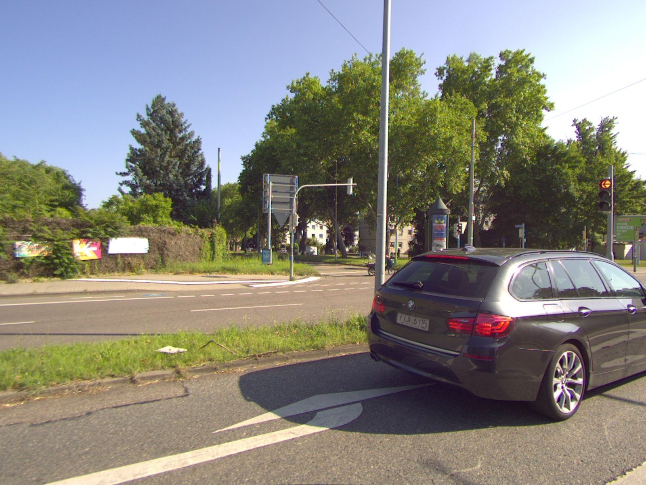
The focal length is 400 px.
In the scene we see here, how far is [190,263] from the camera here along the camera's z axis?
20.5m

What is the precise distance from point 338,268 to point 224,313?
60.0ft

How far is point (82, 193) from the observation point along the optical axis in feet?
128

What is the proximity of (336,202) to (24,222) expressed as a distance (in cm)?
3886

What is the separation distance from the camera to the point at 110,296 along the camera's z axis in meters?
11.1

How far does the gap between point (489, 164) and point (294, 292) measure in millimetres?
39251

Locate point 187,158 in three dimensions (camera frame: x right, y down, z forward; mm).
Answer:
(-12498, -7486, 36626)

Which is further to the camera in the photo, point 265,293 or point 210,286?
point 210,286

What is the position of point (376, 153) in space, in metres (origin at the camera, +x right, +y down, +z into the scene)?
(0.90, -1.42, 6.69)

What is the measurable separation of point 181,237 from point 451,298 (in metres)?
20.8

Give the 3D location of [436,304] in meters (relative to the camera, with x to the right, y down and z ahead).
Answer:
(0.99, 0.52, 3.50)

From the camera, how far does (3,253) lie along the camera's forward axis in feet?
46.6

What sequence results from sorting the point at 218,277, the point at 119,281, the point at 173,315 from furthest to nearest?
the point at 218,277 > the point at 119,281 > the point at 173,315

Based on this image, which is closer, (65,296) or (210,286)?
(65,296)

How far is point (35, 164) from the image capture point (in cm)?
4191

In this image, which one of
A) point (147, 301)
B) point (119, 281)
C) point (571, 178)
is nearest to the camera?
point (147, 301)

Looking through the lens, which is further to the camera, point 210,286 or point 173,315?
point 210,286

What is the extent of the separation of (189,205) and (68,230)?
1770 centimetres

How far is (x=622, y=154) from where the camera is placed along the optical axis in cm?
6490

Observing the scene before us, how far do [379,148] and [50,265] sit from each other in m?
15.9

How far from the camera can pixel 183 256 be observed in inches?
873

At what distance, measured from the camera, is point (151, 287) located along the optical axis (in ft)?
45.8

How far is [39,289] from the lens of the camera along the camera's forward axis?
40.4 ft
